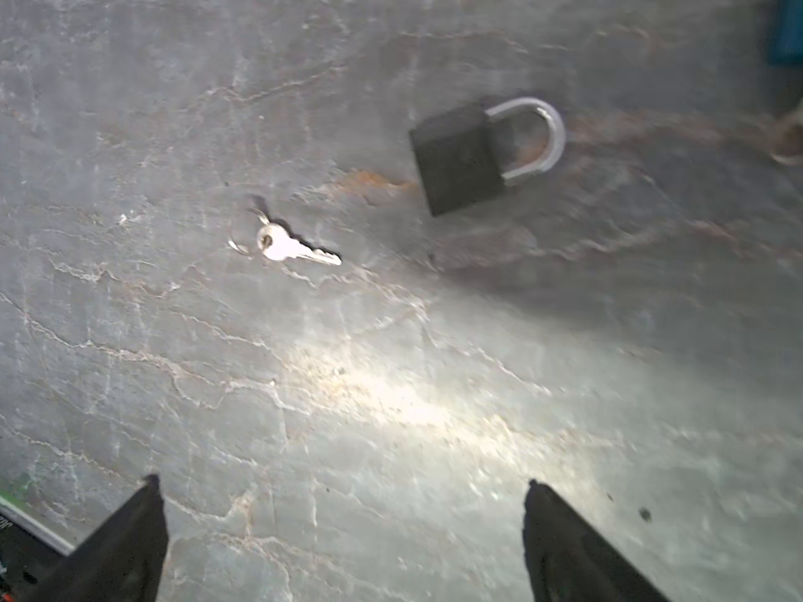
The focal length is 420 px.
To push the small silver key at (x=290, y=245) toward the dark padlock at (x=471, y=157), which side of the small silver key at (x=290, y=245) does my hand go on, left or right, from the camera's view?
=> left
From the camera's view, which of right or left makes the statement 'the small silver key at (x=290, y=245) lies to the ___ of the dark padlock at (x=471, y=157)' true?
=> left
